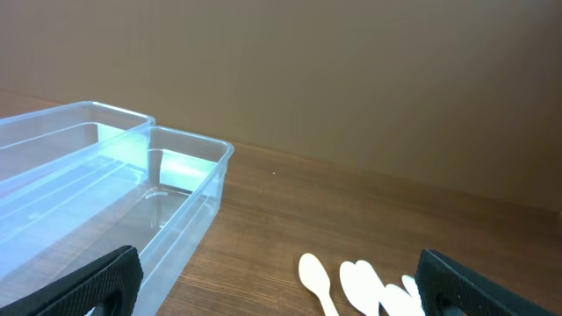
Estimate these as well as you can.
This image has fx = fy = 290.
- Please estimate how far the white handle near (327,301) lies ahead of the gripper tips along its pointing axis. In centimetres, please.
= 14.1
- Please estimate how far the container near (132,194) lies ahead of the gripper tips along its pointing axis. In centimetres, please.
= 27.5
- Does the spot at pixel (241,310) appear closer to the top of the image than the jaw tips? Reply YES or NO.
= NO
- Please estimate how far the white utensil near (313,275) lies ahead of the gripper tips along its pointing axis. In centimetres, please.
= 17.3
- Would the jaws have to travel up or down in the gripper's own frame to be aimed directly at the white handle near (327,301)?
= down
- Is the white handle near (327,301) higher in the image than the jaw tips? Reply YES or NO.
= NO
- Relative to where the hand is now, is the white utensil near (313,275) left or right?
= right
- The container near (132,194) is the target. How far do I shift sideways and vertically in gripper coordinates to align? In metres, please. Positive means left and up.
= [0.212, -0.147]
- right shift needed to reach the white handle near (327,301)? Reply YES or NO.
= YES
